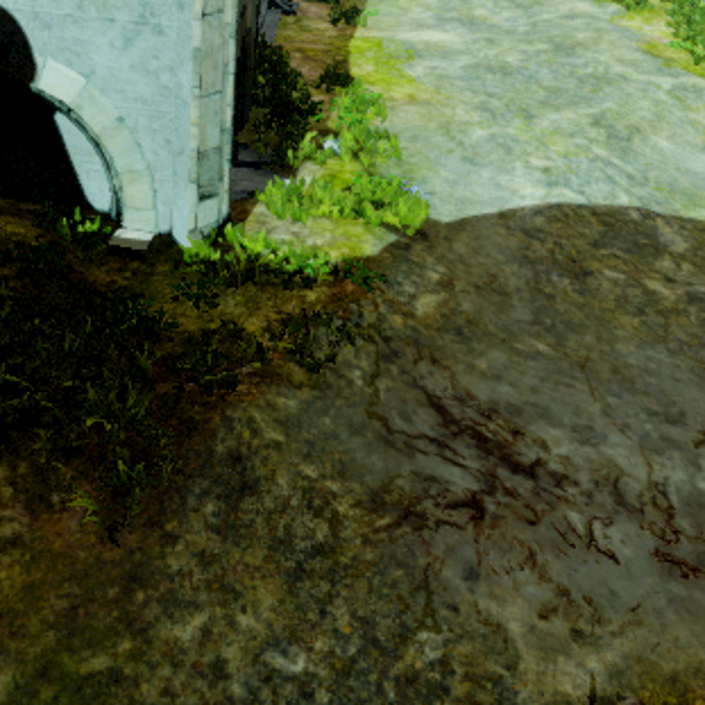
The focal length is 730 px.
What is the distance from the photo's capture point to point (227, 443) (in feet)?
22.8

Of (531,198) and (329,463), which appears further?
(531,198)

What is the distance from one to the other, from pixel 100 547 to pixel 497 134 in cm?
943

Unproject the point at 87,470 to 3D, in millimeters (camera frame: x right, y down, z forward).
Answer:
(-2442, 1037, 6516)

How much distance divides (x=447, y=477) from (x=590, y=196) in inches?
245

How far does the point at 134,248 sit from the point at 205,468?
3039 millimetres

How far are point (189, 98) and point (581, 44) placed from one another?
480 inches

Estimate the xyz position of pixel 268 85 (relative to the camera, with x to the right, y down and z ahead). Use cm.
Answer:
(-150, -471, 1207)

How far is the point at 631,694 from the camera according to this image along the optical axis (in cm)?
629

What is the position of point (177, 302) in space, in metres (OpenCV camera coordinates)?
(-2.03, -0.60, 8.08)

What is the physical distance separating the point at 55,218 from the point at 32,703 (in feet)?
16.7

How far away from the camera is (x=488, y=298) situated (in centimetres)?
961

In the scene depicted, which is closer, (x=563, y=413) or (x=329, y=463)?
(x=329, y=463)

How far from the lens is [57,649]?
5.67m

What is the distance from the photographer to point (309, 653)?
6004 mm

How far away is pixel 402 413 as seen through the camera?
7819mm

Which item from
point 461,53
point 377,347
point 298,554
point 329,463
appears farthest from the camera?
point 461,53

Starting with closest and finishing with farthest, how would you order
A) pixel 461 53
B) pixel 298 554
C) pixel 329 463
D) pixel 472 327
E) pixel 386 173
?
pixel 298 554 < pixel 329 463 < pixel 472 327 < pixel 386 173 < pixel 461 53

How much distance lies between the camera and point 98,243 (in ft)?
27.1

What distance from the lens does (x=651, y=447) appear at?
27.0ft

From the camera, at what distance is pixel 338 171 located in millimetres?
11231

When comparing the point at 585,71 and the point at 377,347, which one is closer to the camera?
the point at 377,347

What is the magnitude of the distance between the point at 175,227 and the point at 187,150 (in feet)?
3.94
